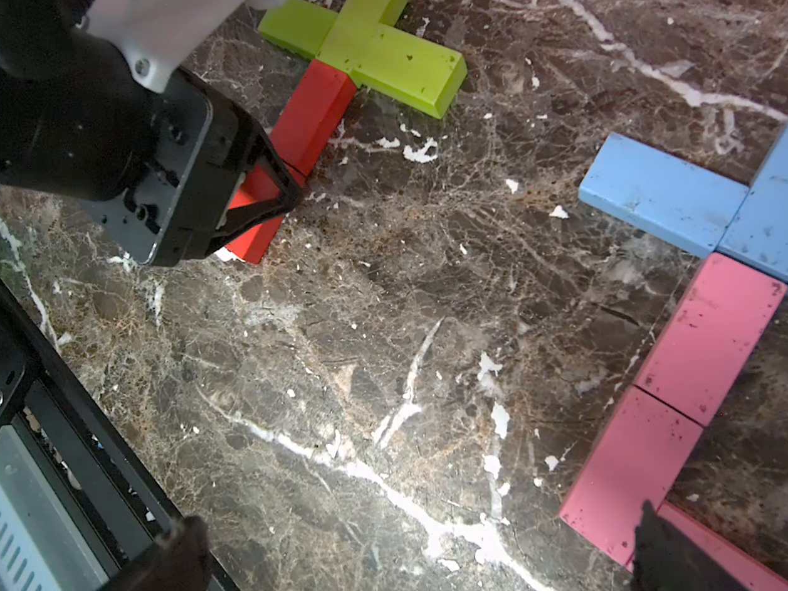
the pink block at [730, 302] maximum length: 0.060 meters
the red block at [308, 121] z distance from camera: 0.255 meters
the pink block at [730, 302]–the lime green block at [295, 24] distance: 0.282 meters
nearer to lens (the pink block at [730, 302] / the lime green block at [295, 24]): the pink block
